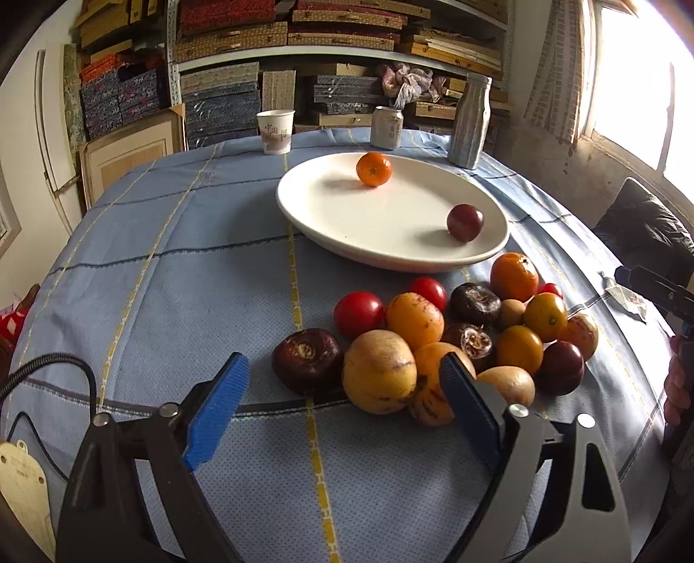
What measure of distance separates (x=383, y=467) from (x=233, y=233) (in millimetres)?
250

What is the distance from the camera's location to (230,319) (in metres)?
0.184

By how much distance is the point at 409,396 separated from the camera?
12.1cm

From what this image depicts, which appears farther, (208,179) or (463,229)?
(208,179)

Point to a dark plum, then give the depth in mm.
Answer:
[465, 223], 237 mm

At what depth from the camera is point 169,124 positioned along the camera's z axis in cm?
87.0

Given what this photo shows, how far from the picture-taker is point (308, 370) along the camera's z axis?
0.140 metres

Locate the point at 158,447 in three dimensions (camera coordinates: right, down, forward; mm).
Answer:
(-50, 44, 49)

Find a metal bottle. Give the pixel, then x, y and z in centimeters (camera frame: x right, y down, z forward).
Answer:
(469, 121), at (25.0, -32.4, 41.0)

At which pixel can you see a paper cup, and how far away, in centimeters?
(274, 131), 42.1 centimeters

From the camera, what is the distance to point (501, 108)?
115.8 centimetres

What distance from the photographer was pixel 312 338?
155 mm

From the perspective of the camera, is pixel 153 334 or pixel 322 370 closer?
pixel 322 370

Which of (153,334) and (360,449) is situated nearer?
(360,449)

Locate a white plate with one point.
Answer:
(347, 216)

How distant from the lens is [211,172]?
1.289ft

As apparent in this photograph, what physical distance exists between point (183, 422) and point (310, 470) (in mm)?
82

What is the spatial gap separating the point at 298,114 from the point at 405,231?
1.307 m

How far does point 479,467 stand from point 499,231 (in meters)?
0.221

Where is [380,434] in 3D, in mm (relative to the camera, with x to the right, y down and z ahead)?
(21, 83, 131)

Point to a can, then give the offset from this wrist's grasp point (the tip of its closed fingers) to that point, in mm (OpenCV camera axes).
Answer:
[387,127], offset (90, -353, 336)

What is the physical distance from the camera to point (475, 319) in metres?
0.172
